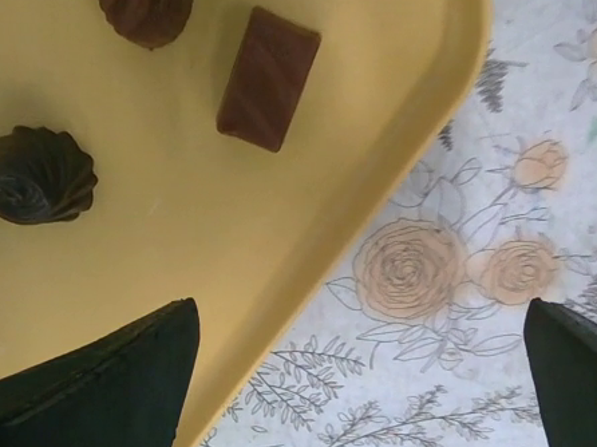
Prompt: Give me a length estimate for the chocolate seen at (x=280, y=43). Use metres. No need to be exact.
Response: 0.03 metres

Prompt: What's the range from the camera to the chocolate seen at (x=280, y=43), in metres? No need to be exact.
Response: 0.15 metres

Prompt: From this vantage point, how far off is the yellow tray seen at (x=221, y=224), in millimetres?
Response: 183 millimetres

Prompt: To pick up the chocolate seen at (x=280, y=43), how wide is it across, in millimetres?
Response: 19 millimetres

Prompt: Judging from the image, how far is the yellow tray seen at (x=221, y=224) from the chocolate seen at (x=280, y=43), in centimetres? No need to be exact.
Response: 6 centimetres

